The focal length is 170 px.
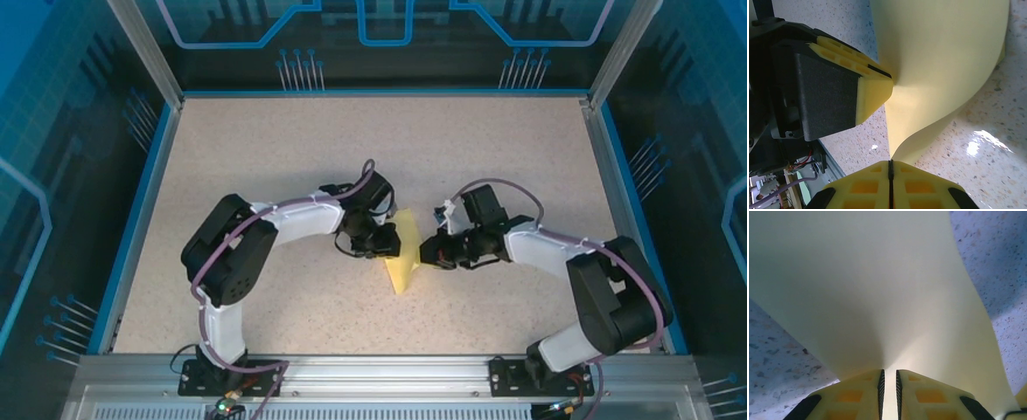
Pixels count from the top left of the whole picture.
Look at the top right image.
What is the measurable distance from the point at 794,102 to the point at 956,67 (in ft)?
0.335

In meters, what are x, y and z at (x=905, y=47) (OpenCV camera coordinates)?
(0.014, -0.047, 0.136)

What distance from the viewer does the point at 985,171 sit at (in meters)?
0.108

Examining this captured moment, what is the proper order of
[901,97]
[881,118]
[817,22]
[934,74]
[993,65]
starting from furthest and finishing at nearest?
[817,22] → [881,118] → [901,97] → [934,74] → [993,65]

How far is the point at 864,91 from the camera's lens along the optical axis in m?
0.104

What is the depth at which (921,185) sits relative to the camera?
7.0 cm

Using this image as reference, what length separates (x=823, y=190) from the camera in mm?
61

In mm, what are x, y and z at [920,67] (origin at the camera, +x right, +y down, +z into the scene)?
(24, -29, 128)

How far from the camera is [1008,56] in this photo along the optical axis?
0.086m

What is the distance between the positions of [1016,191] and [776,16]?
0.654m

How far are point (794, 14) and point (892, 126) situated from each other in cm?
34.9

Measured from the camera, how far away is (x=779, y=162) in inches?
15.08

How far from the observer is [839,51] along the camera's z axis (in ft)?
0.396

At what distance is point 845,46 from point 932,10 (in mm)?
69

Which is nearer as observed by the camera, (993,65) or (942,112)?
(993,65)

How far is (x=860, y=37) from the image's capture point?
0.605 feet

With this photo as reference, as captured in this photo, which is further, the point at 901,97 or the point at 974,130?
the point at 901,97
